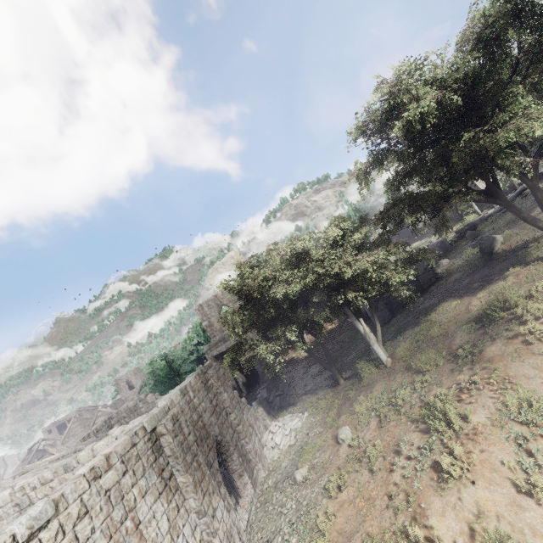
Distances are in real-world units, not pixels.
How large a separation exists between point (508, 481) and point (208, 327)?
2723 centimetres

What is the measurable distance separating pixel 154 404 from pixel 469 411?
19.2 m

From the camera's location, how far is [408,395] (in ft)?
37.3

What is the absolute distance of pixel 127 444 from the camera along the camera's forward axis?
26.0 feet

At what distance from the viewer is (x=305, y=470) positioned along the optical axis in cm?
1189

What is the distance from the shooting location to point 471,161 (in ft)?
40.7

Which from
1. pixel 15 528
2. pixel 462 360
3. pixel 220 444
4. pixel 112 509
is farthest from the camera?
pixel 220 444

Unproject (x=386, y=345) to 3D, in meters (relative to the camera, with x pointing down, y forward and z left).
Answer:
(4.55, 16.66, -7.05)

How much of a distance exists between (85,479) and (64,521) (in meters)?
0.83

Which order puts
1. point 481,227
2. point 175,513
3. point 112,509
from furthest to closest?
point 481,227, point 175,513, point 112,509

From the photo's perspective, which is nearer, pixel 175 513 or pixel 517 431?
pixel 517 431

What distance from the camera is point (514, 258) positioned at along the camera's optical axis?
47.7ft

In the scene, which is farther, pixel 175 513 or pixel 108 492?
pixel 175 513

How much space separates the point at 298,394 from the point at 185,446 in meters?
13.0

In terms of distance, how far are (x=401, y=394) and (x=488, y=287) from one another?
8.21 metres

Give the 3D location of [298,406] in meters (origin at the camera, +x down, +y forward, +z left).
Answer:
(9.60, 19.27, -1.90)

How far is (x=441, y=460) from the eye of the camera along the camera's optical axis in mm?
7500

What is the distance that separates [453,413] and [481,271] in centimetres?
1173

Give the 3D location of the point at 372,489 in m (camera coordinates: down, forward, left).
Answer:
(6.81, 8.49, -3.17)

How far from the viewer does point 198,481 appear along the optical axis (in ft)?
30.7

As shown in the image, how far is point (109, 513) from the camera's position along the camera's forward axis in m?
6.55

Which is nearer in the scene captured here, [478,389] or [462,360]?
[478,389]

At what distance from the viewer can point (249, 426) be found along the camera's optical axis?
15.5 m
